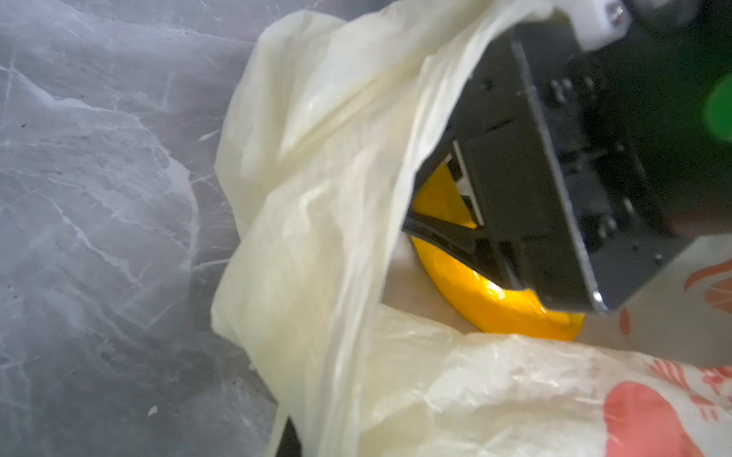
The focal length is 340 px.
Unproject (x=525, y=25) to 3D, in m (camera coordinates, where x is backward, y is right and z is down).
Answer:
(-0.090, 0.039, -0.048)

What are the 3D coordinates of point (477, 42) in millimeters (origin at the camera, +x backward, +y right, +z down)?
(-88, 27, -44)

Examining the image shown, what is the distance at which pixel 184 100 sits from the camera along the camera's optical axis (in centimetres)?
16.2

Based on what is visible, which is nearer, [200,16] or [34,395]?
[34,395]

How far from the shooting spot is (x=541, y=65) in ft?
0.29

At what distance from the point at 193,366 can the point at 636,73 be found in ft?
0.53

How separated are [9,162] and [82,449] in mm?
114

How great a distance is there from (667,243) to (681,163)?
0.95 inches

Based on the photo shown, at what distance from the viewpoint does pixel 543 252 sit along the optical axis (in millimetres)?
91

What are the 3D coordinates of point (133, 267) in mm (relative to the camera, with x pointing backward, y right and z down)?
(-130, -99, 16)

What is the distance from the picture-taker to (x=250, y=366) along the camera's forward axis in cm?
13.8

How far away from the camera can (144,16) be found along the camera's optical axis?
16.8 cm

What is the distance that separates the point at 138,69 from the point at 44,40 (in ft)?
0.15

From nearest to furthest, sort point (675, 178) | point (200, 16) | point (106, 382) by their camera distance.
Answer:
point (675, 178) → point (106, 382) → point (200, 16)

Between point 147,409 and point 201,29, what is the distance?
0.18m

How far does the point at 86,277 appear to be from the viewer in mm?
122

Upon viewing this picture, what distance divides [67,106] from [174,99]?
48mm

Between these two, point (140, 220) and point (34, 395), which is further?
point (140, 220)

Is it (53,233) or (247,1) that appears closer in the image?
(53,233)

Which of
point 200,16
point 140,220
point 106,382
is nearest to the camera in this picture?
point 106,382

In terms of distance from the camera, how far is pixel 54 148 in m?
0.13

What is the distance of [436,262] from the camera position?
172mm

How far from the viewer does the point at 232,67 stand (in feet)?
0.59
